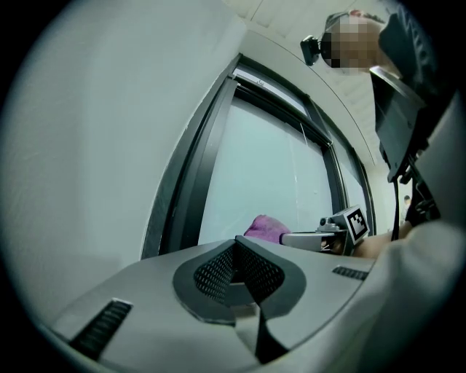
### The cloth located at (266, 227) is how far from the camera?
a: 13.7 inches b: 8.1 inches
b

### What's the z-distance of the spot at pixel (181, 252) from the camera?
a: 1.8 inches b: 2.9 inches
b

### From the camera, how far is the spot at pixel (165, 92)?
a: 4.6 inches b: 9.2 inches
b

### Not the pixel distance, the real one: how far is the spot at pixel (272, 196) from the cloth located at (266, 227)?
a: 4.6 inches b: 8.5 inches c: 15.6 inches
b

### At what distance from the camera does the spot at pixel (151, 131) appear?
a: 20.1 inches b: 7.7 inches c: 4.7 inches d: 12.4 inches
b

